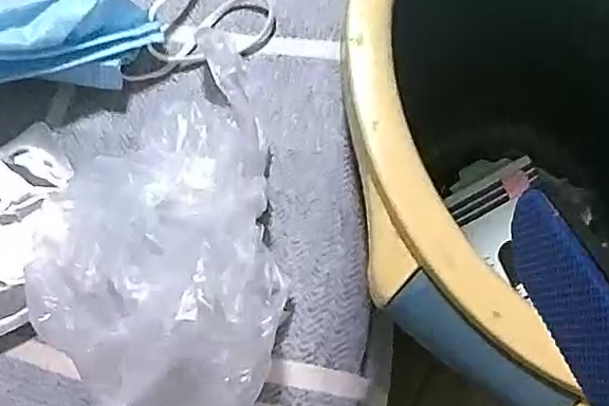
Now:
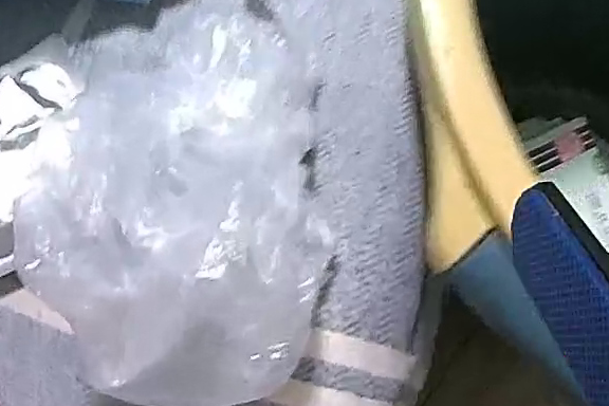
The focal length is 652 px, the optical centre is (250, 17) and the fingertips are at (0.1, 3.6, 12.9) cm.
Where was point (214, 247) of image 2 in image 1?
[188, 295]
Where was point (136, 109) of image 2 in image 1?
[119, 188]
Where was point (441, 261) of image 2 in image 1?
[380, 298]
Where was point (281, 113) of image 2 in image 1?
[239, 182]
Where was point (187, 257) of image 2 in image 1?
[167, 304]
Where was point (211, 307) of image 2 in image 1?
[190, 343]
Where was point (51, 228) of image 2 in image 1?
[56, 289]
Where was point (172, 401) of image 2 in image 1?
out of view
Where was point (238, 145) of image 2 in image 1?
[203, 212]
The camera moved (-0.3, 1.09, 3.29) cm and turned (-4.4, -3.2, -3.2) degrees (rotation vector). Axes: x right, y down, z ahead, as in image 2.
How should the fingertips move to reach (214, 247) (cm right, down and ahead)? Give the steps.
Match in image 1: (188, 295)
Lens distortion: too large to triangulate
Depth: about 12.7 cm
Right of the camera: about -0.7 cm
Down from the camera: about 4.7 cm
From the fingertips = (right, down, depth) - fingertips = (-0.7, 4.7, 12.7) - (0.1, 3.6, 12.9) = (-0.8, 1.1, -0.2) cm
Between the fingers? yes
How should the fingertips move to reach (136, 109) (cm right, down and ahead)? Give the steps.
Match in image 1: (119, 188)
Lens distortion: too large to triangulate
Depth: about 15.2 cm
Right of the camera = (x - centre x) * depth / focal length = (136 - 250) * 15.2 / 652 = -2.7 cm
Down from the camera = (y - centre y) * depth / focal length = (109 - 17) * 15.2 / 652 = 2.1 cm
From the fingertips = (right, down, depth) - fingertips = (-2.7, 2.1, 15.2) - (0.1, 3.6, 12.9) = (-2.8, -1.5, 2.3) cm
Between the fingers? no
